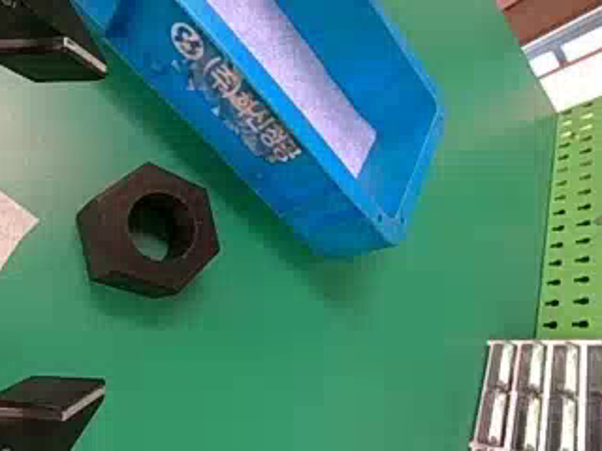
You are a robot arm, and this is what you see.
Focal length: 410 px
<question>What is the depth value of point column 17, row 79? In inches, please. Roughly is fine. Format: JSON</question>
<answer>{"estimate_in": 12}</answer>
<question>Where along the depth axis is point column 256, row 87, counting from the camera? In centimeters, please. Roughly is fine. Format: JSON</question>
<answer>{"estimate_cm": 31}</answer>
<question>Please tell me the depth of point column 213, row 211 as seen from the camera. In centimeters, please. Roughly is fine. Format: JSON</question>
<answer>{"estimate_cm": 38}</answer>
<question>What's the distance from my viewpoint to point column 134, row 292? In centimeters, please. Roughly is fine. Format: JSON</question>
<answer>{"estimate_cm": 31}</answer>
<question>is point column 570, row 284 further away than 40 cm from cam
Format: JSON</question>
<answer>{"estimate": true}</answer>
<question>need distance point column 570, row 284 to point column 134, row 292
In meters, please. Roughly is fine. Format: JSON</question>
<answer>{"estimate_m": 0.81}</answer>
